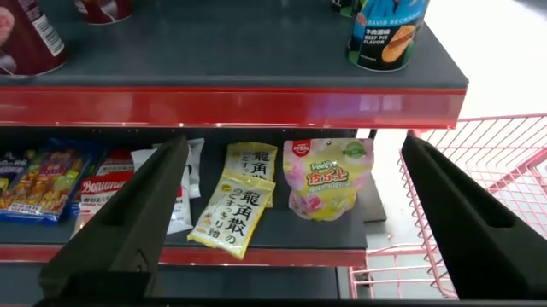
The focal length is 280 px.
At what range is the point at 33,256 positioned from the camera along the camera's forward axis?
0.631 meters

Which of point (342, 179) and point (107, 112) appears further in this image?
point (342, 179)

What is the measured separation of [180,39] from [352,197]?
0.488m

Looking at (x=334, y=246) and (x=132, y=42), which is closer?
(x=132, y=42)

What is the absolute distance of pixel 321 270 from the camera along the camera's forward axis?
1006 mm

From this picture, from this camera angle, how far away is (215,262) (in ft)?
2.046

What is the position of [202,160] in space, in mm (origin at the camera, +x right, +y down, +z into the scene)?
(-191, 19, 770)

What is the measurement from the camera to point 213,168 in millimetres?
756

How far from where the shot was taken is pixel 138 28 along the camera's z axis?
0.353 metres

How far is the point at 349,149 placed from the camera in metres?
0.550

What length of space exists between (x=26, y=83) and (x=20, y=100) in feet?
0.056

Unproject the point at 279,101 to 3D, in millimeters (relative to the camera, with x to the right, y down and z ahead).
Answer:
(8, -51, 273)

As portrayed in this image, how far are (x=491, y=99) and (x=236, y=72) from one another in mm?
1870

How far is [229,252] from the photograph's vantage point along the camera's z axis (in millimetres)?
613

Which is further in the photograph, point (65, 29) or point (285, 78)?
point (65, 29)

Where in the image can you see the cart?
(479, 170)

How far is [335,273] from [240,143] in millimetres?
600

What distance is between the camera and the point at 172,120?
0.282 metres
